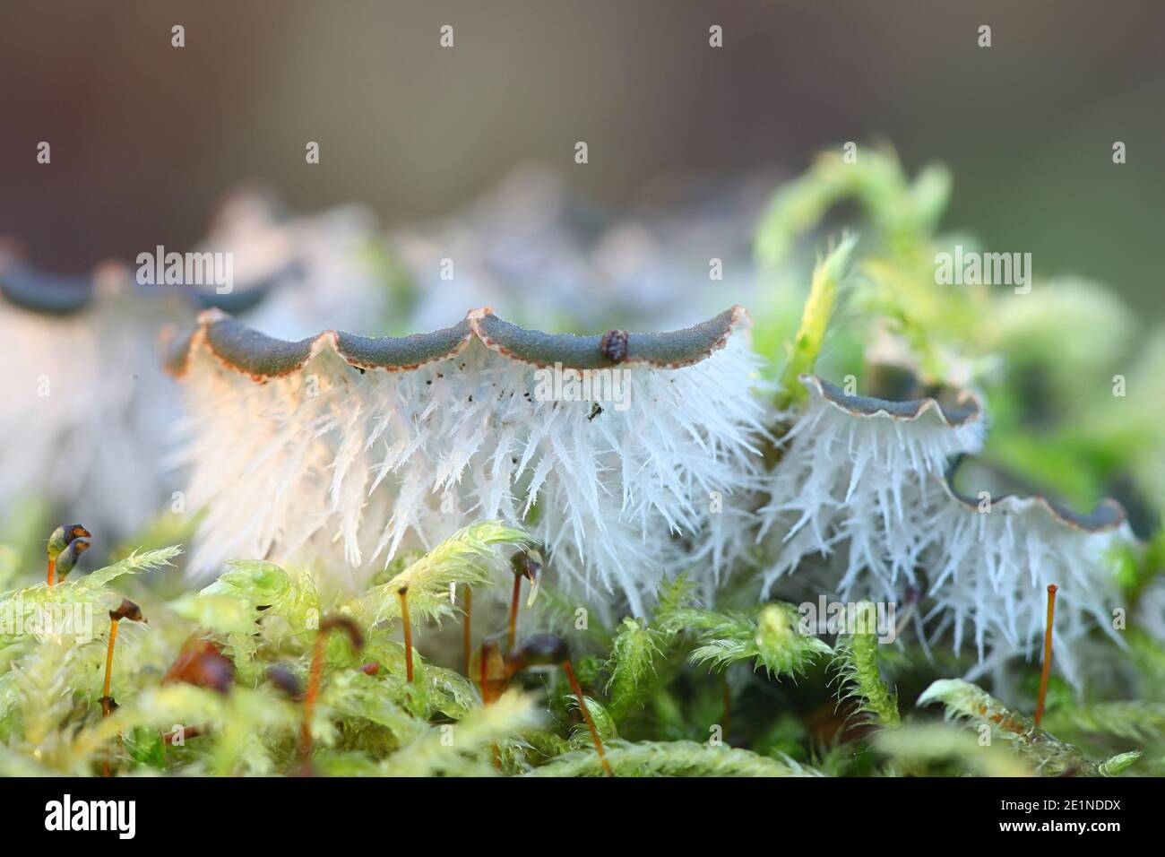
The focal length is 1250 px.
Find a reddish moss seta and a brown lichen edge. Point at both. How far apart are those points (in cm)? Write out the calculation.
Reddish moss seta: pixel (319, 673), depth ≈ 5.5 cm
Brown lichen edge: pixel (442, 344), depth ≈ 5.4 cm
Offset across the image ≈ 1.5 cm
Depth offset = 5.5 - 5.4 = 0.1 cm
Total distance = √(offset across the image² + depth offset²) = √(1.5² + 0.1²) = 1.5 cm
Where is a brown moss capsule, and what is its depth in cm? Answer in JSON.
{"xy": [202, 667], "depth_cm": 5.7}
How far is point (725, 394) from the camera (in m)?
0.062
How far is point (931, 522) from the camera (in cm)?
6.5
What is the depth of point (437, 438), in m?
0.059
